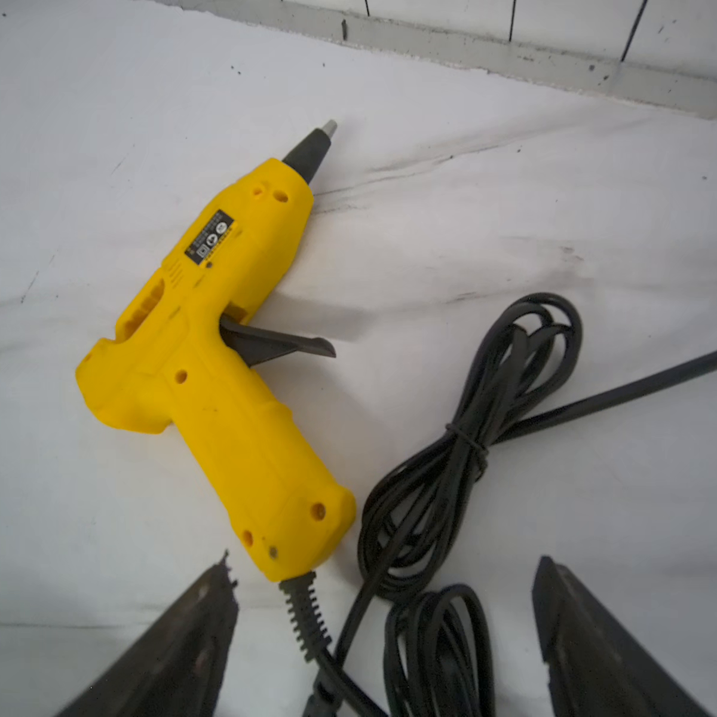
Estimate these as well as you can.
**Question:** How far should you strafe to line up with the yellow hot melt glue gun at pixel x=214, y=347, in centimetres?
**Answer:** left by 6.1

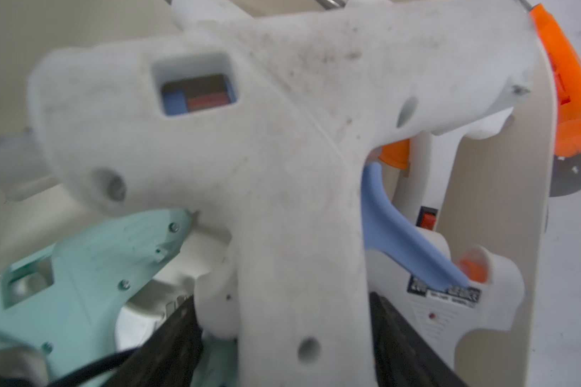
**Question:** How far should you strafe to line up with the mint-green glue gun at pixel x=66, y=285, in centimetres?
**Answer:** left by 10.1

